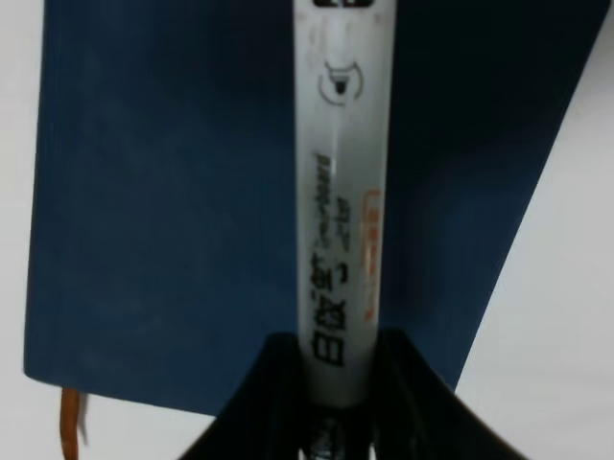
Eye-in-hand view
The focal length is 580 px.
Euclidean distance the notebook located at x=172, y=191 to the reddish-brown ribbon located at x=70, y=425	11.8cm
lens-to-notebook located at x=172, y=191 distance	19.0cm
the pen located at x=342, y=191 distance from point x=522, y=313	16.5cm
depth to the pen located at x=342, y=191	9.0cm
depth of point x=164, y=126	18.2cm
farther from viewpoint point x=143, y=161 vs the reddish-brown ribbon located at x=70, y=425	the reddish-brown ribbon located at x=70, y=425
